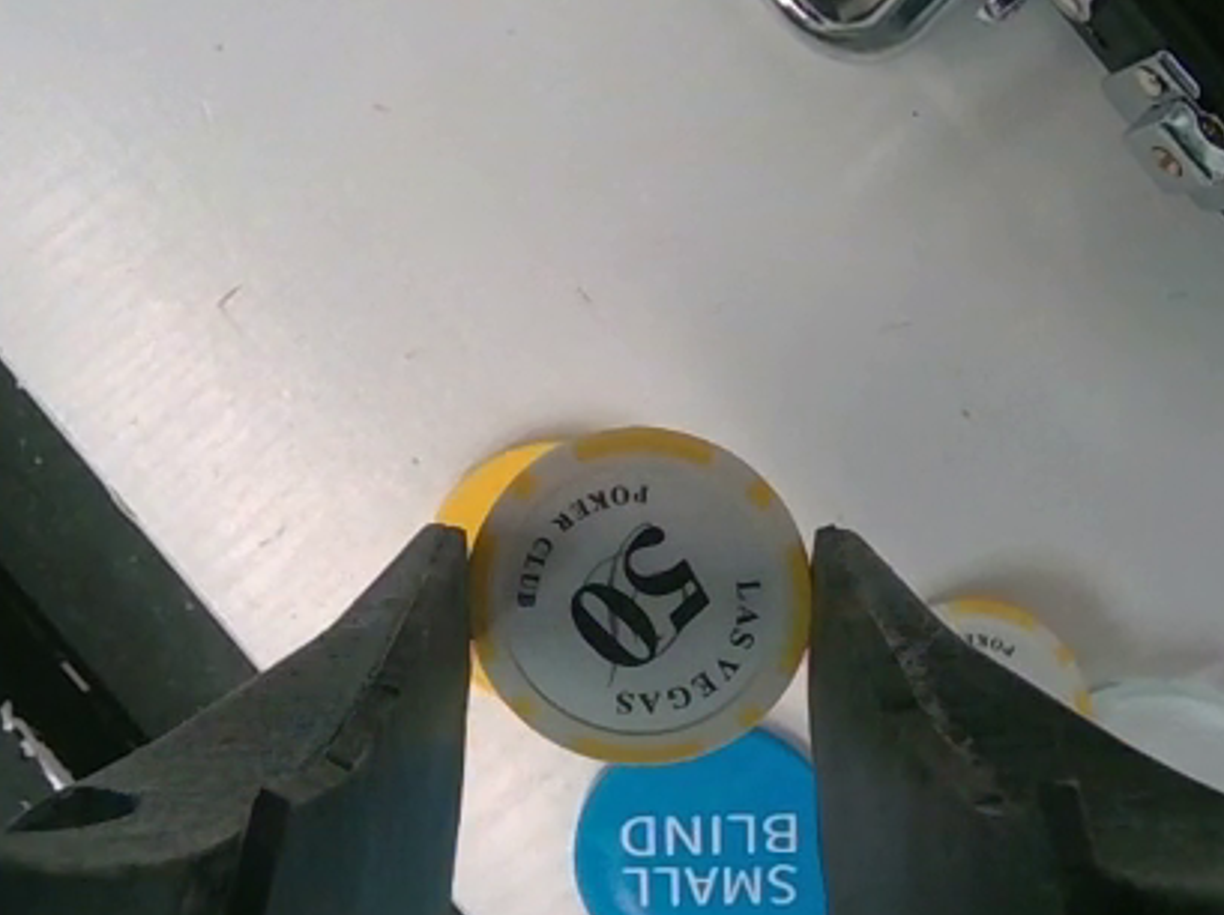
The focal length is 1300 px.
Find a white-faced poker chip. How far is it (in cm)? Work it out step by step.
Location: (635, 545)
Edge pixels: (641, 429), (641, 763)
Span in the image = 763 - 429 = 334 px
Physical span: about 3.9 cm
Distance from the camera = focal length * physical span / span in the image = 1300 * 3.9 / 334 = 15.2 cm
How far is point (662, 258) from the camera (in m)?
0.229
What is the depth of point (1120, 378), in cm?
23.2
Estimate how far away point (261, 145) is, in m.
0.227
